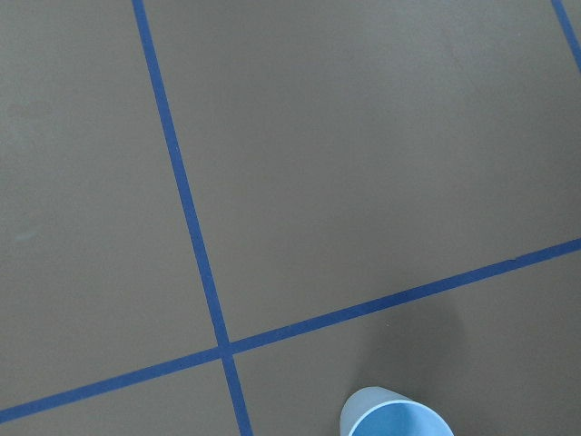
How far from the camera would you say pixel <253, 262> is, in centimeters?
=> Roughly 37.6 centimeters
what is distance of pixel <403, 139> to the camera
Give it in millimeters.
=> Roughly 395 millimeters
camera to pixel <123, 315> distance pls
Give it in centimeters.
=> Roughly 36.6 centimeters
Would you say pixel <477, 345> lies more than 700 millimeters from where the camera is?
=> Nope
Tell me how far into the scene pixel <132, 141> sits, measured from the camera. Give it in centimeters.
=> Roughly 38.8 centimeters
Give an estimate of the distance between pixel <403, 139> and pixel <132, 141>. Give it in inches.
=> Roughly 9.9 inches
